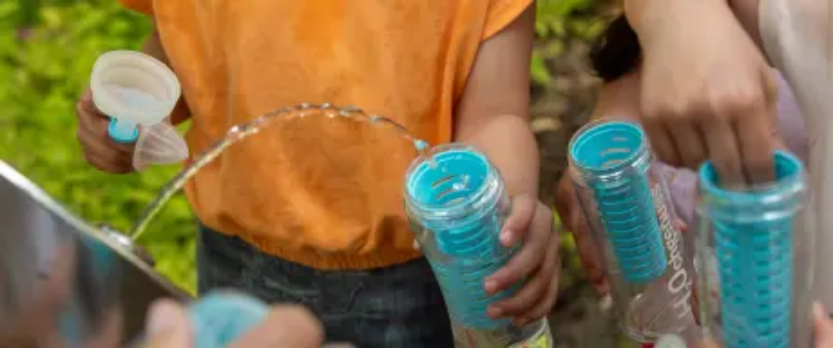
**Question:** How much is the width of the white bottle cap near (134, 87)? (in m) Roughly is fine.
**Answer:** 0.07 meters

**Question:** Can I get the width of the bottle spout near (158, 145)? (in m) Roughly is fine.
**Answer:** 0.04 meters

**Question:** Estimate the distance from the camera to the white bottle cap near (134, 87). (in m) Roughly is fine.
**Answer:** 1.17 meters

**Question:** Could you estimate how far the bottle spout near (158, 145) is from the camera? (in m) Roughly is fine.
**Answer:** 1.18 meters

